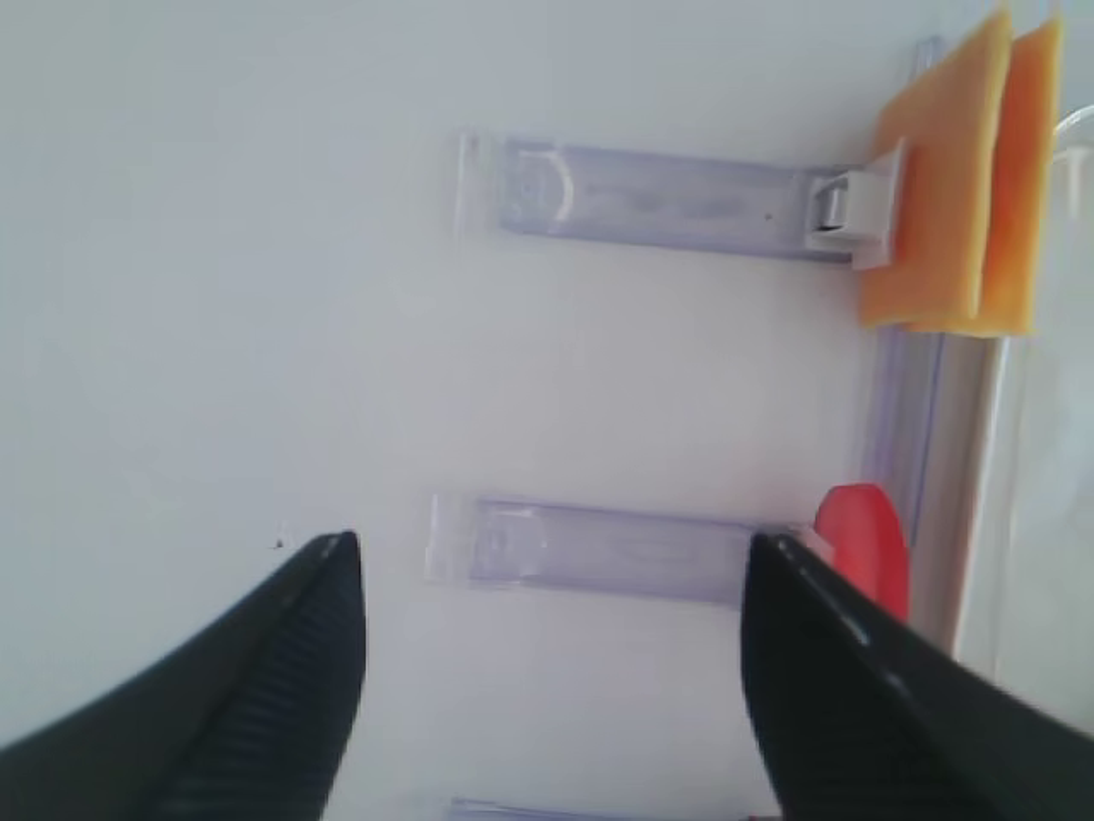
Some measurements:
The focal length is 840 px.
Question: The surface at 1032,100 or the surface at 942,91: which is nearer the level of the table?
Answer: surface at 942,91

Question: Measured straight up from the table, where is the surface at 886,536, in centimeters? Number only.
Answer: 7.3

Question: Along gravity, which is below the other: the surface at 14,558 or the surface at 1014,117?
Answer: surface at 14,558

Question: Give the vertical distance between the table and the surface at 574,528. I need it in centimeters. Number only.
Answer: 0.0

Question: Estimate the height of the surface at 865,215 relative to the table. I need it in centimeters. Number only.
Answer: 4.1

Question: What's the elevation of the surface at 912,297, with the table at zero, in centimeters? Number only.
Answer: 5.6

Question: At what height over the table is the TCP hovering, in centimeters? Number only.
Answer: 21.0

